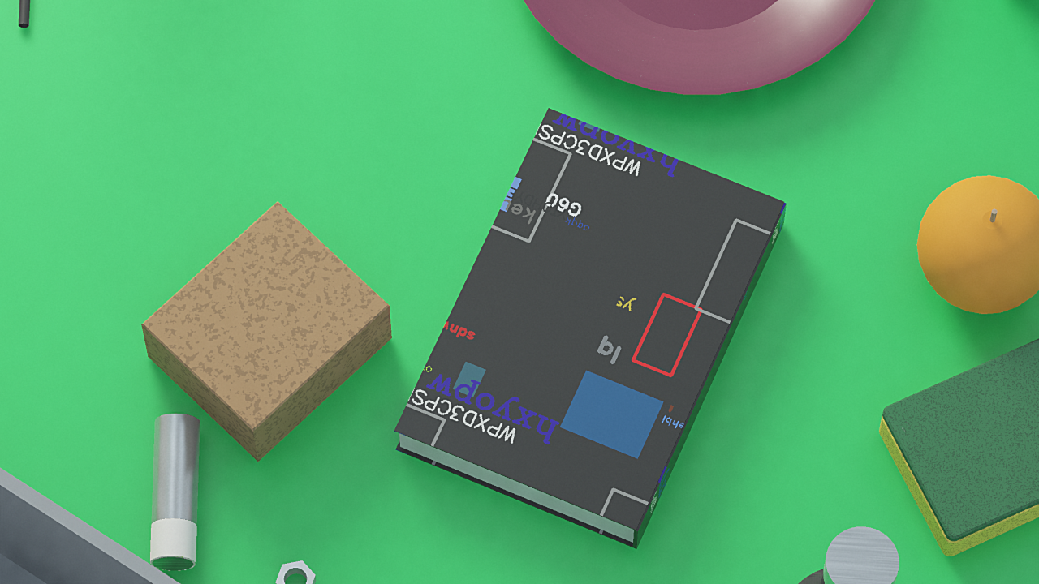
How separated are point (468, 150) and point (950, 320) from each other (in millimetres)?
243

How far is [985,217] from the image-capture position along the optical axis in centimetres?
214.6

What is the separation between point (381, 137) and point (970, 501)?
1.101 feet

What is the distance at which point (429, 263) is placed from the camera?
7.224 ft

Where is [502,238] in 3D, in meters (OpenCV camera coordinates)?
(-0.008, -0.025, 2.179)

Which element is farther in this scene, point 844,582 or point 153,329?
point 153,329

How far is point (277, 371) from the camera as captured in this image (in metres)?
2.136

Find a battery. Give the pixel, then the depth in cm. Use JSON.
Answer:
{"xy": [174, 491], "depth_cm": 213.7}

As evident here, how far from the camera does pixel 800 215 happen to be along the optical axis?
2211mm

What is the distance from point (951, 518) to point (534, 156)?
0.263 m

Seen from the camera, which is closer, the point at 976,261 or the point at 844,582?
the point at 844,582

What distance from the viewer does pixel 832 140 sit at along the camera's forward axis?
222.6cm

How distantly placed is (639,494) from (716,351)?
0.079m

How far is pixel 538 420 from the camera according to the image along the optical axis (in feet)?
7.035

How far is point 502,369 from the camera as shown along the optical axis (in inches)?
84.79

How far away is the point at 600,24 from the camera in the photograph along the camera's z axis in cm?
223.6

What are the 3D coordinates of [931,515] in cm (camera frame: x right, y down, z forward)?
(18.9, 10.3, 213.6)

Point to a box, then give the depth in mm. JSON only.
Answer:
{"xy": [267, 331], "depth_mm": 2143}

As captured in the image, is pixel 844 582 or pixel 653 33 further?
pixel 653 33
